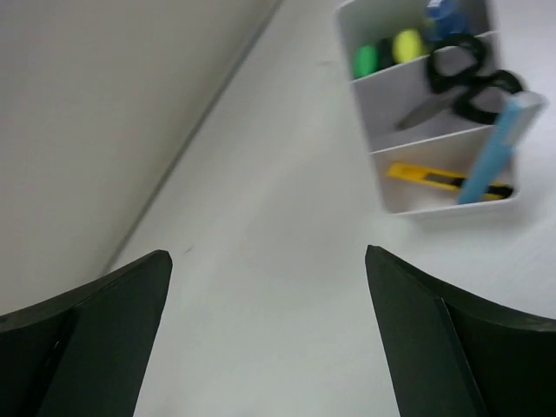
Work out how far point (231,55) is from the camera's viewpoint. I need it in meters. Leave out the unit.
0.490
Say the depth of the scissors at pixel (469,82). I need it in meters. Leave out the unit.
0.239
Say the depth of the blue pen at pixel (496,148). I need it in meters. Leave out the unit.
0.228
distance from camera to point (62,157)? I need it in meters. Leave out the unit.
0.453
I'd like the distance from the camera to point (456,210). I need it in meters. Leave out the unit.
0.284
